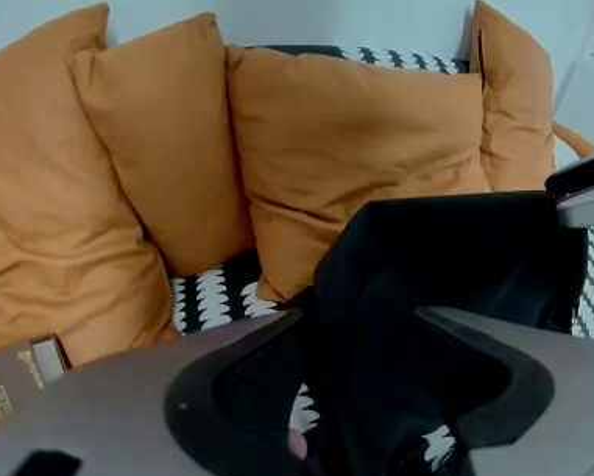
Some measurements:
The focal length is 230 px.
From the viewpoint of this photo, the spot at pixel (303, 16) is thirty centimetres away.
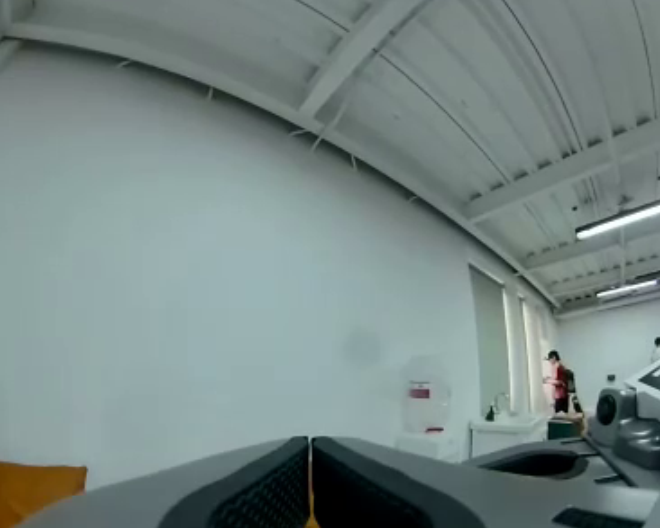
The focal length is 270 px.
From the viewpoint of this photo, the spot at pixel (321, 154) is one hundred ninety-seven centimetres away.
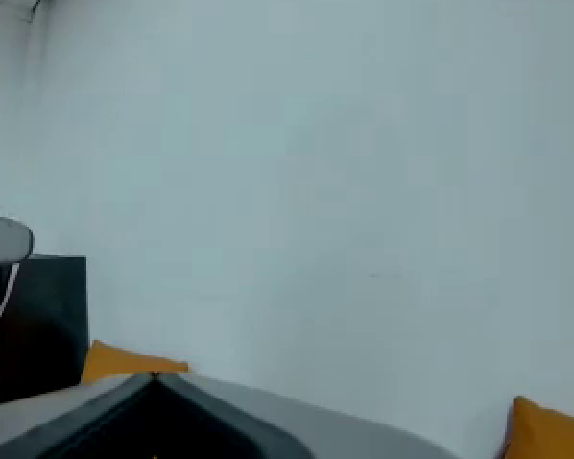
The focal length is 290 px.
From the viewpoint of this photo, the spot at pixel (363, 396) is fifty-eight centimetres away.
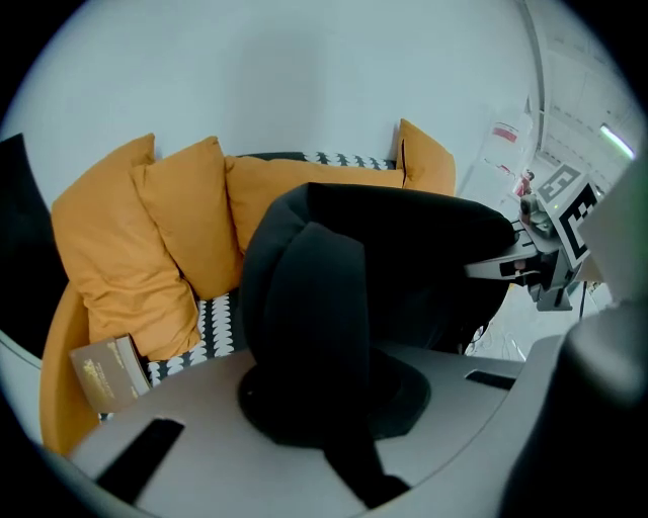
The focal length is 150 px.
From the viewpoint of this photo, the spot at pixel (216, 271) is thirty-one centimetres away.
